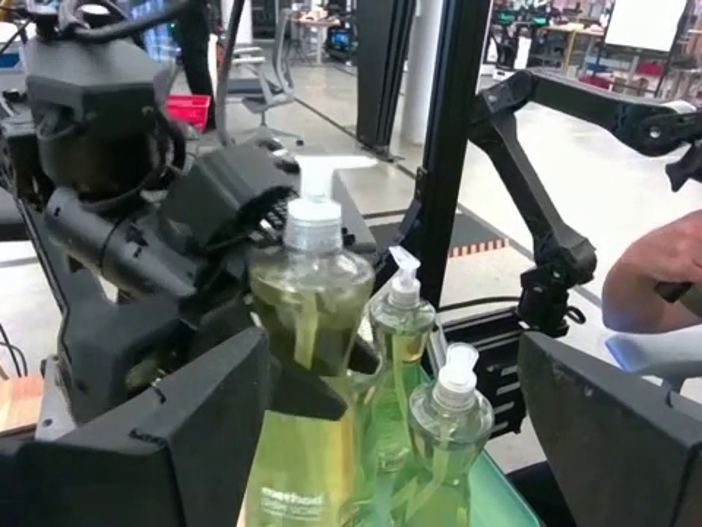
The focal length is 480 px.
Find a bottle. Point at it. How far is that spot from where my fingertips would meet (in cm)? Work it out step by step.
Where the fingertips would meet: at (400, 350), depth ≈ 11.0 cm
Bottle: at (451, 410), depth ≈ 32.7 cm
Ahead = object depth − fingertip depth = 32.7 − 11.0 = 21.7 cm
Right of the fingertips ≈ 5.5 cm
Down from the fingertips ≈ 8.0 cm
Distance = √(ahead² + right² + down²) = √(21.7² + 5.5² + 8.0²) = 23.8 cm
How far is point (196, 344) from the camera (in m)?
0.21
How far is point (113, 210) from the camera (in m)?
0.25
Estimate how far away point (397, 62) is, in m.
3.73
